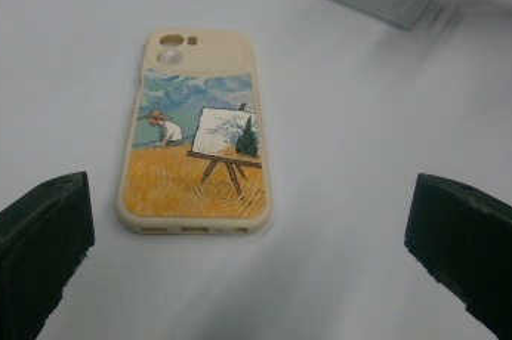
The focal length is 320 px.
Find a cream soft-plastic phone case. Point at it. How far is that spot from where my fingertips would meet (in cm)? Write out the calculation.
Where the fingertips would meet: at (247, 184), depth: about 11.4 cm
Cream soft-plastic phone case: at (196, 187), depth: about 17.2 cm
Ahead = object depth - fingertip depth = 17.2 - 11.4 = 5.8 cm
Right of the fingertips: about -2.3 cm
Down from the fingertips: about 0.5 cm
Straight-line distance = sqrt(ahead^2 + right^2 + down^2) = sqrt(5.8^2 + (-2.3)^2 + 0.5^2) = 6.3 cm
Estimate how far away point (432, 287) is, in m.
0.17
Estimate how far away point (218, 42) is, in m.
0.25
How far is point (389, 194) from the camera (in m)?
0.20
